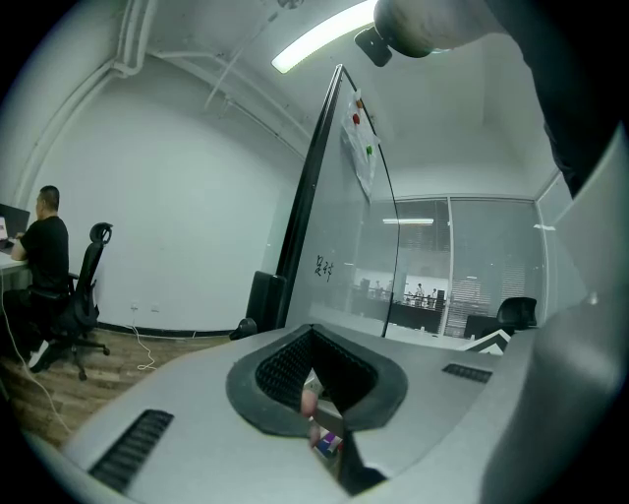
### Tell me if pixel (336, 165) is nearer to the camera than 0.1 m.
no

### How far does the camera sit from pixel (220, 223) (m)?
1.66 m

### Roughly how far is pixel (336, 165) from pixel (260, 183) in the actual scene (m)?
2.22 m

### Looking at this photo, what's the depth of pixel (278, 232) (m)?
2.34 m

### What's the depth to pixel (425, 200) (m)?
1.61 m

### Depth estimate for pixel (260, 183), please. Measure in m.
2.06 m

